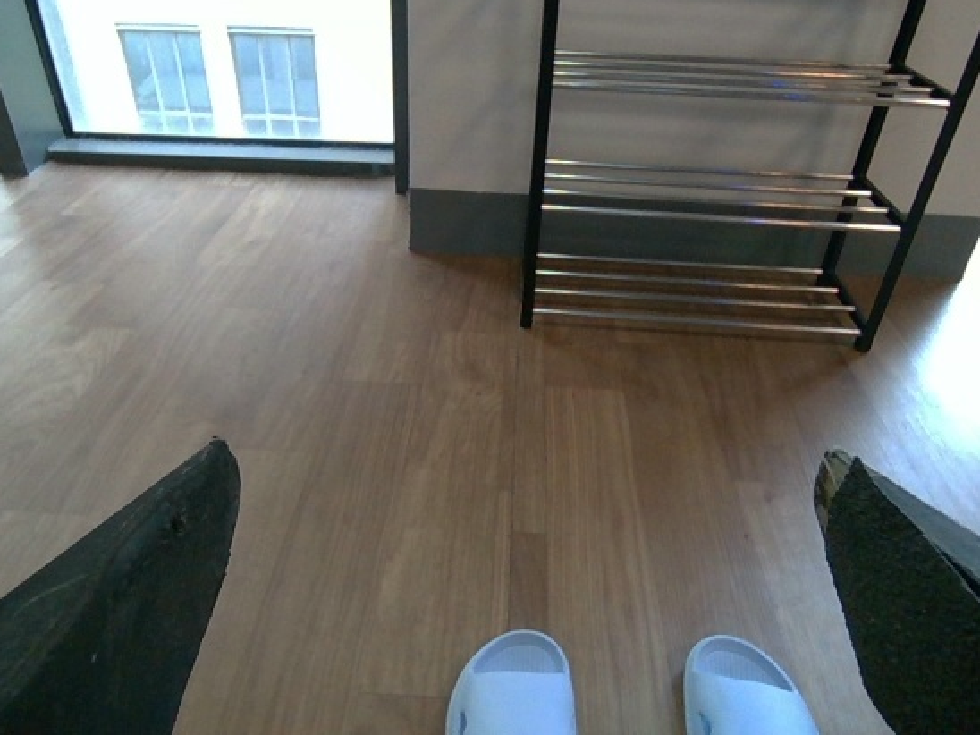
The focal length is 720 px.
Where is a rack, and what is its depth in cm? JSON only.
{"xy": [802, 297], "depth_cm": 110.7}
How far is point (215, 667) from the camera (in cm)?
61.3
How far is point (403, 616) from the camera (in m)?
0.659
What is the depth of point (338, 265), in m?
1.214
